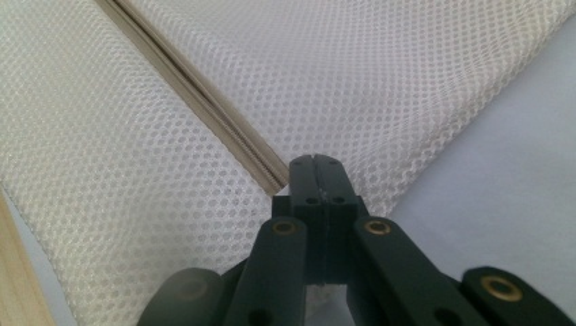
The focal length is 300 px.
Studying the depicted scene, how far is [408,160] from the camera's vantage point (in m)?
0.097

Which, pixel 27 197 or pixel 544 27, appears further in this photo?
pixel 544 27

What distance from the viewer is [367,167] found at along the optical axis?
0.097 metres

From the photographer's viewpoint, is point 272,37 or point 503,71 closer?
point 503,71

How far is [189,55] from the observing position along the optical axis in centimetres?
15.9

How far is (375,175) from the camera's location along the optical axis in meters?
0.095

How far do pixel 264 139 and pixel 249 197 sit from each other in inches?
1.06

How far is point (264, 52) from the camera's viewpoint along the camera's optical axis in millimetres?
161

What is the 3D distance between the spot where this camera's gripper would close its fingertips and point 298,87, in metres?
0.045

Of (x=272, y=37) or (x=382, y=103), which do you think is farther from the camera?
(x=272, y=37)

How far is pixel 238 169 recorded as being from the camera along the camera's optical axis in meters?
0.100

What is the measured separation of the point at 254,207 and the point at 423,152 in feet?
0.193

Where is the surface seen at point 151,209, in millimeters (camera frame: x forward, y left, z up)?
(95, 44, -15)

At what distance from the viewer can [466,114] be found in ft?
0.363

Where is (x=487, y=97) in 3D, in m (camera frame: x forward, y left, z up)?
(0.118, -0.081, 0.026)

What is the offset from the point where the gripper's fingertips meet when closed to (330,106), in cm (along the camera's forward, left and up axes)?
(1.0, -0.9, 3.0)

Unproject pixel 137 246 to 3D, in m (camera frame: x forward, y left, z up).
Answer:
(0.089, 0.045, -0.025)

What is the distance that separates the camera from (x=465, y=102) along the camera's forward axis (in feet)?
0.375

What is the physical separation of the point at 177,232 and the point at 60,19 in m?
0.185

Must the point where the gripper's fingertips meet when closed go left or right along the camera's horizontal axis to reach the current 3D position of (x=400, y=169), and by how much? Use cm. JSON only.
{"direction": "right", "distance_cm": 2.8}

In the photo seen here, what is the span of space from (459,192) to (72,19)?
242 mm

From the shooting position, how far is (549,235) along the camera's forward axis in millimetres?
116

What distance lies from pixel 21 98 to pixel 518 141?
246 mm

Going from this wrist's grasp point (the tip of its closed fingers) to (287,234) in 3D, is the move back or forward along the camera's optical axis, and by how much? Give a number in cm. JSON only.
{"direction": "back", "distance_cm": 4.5}

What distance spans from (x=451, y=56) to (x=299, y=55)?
0.077 m
